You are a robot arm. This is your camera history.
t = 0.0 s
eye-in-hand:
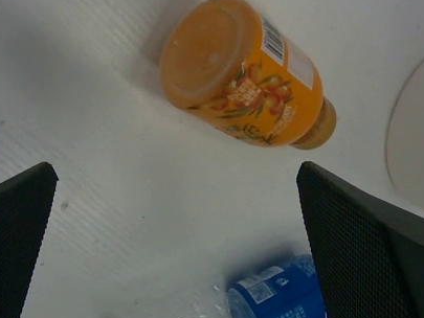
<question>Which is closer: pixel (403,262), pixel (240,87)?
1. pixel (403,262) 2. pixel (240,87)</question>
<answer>1</answer>
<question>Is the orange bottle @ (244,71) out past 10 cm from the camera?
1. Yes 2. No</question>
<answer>1</answer>
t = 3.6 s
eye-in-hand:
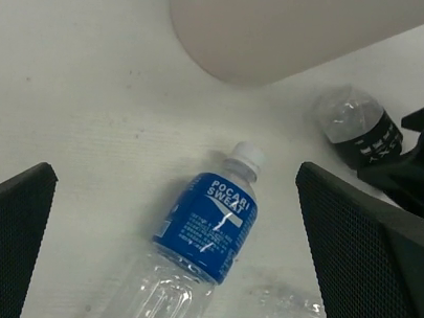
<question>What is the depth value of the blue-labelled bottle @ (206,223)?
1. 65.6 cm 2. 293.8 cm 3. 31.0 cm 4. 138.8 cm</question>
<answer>3</answer>
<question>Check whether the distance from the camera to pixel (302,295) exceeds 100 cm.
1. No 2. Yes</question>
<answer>1</answer>
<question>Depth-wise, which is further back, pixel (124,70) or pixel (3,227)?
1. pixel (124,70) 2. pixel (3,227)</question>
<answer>1</answer>
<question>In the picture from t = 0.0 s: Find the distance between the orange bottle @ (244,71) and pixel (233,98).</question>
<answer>1.3 cm.</answer>
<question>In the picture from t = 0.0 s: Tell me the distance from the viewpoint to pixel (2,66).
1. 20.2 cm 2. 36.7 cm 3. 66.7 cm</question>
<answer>1</answer>
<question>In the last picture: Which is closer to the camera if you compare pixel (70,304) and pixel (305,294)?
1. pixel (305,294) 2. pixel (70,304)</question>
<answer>2</answer>
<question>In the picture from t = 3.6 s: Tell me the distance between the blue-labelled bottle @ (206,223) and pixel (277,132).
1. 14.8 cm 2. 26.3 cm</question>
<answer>1</answer>
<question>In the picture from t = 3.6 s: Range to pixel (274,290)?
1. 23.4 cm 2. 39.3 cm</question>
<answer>2</answer>
